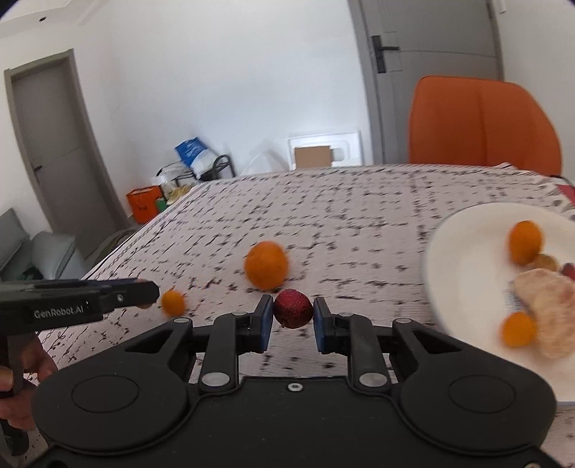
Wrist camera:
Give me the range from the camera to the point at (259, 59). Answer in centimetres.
About 142.5 cm.
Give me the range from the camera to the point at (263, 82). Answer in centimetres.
About 151.2 cm.
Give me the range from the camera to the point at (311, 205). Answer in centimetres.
About 35.0 cm.
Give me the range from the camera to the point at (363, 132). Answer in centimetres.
About 152.2 cm.
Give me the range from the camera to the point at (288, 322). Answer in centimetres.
About 12.5 cm.
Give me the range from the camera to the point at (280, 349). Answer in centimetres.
About 18.0 cm.
